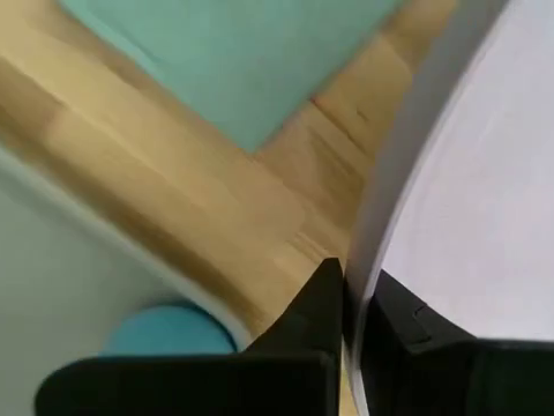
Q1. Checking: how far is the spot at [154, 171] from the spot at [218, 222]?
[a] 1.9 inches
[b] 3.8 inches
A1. a

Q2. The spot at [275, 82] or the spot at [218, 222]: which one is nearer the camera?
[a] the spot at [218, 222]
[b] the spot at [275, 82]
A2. b

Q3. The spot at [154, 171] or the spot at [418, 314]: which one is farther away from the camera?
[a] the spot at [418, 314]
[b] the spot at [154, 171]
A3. b

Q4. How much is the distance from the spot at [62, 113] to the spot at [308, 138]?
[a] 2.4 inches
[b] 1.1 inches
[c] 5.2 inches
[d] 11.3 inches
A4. c

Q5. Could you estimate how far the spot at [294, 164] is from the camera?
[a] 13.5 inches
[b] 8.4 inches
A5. b

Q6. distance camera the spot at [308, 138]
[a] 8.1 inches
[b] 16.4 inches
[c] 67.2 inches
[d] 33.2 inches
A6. a

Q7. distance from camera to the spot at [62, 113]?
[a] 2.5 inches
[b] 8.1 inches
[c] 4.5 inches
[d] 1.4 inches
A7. b

